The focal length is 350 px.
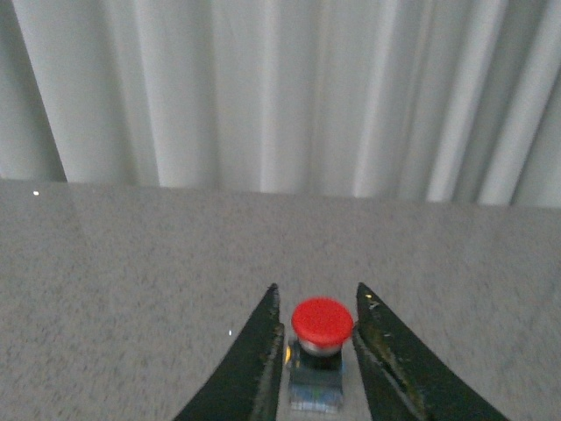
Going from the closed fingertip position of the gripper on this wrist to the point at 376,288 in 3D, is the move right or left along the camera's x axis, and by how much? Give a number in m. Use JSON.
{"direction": "right", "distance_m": 0.087}

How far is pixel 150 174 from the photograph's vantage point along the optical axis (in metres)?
0.556

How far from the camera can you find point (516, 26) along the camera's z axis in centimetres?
43.9

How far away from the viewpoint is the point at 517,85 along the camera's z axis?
1.500 feet

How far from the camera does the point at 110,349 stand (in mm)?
275

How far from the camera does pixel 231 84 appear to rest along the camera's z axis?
0.487 metres

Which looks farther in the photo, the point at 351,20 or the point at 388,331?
the point at 351,20

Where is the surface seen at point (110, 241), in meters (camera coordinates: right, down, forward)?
(-0.201, 0.031, 0.412)

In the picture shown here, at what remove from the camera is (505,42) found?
0.451m

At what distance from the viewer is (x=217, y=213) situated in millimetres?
479

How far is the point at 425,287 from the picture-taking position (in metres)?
0.353

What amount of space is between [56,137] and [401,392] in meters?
0.594

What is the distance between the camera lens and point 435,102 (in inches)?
19.08

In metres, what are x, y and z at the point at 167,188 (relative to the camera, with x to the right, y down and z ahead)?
(-0.176, -0.043, 0.548)

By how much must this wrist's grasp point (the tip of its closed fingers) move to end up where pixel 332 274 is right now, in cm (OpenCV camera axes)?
(4.6, 4.0, 26.4)

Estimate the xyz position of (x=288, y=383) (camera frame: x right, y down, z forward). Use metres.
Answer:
(0.006, 0.111, 0.231)

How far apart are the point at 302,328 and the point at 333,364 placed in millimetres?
36

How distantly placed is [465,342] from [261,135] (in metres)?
0.355

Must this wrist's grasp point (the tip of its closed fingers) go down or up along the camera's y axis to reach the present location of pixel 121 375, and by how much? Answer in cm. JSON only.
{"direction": "down", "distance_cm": 9.6}

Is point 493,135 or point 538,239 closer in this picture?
point 538,239

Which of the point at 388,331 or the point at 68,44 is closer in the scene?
the point at 388,331

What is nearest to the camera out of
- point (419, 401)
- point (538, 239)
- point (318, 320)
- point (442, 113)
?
point (419, 401)

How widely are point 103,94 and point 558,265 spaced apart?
0.628 metres

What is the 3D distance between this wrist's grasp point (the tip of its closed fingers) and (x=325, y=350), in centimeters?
11.7

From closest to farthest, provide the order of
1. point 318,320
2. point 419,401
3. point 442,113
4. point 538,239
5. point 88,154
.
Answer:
point 419,401, point 318,320, point 538,239, point 442,113, point 88,154

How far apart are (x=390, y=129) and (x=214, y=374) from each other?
48.6 centimetres

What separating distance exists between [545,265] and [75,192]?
2.070 feet
